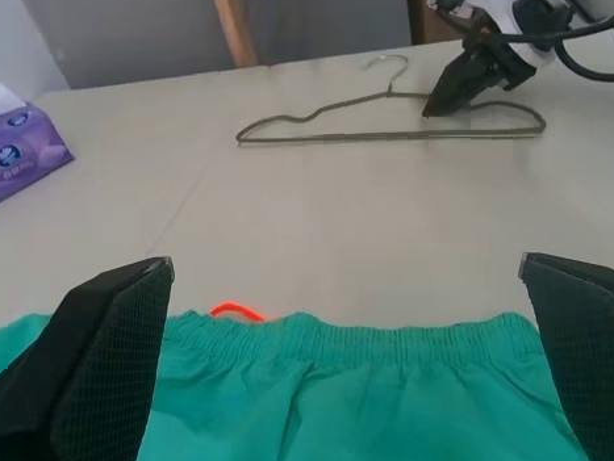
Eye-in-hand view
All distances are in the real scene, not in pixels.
distance from the spot at <560, 175> to the spot at <576, 376>:
327 mm.
true distance the spot at <353, 128> to the spot at <309, 335>:
275 mm.
more distant of the spot at <594, 438> / the spot at <353, 128>:
The spot at <353, 128>.
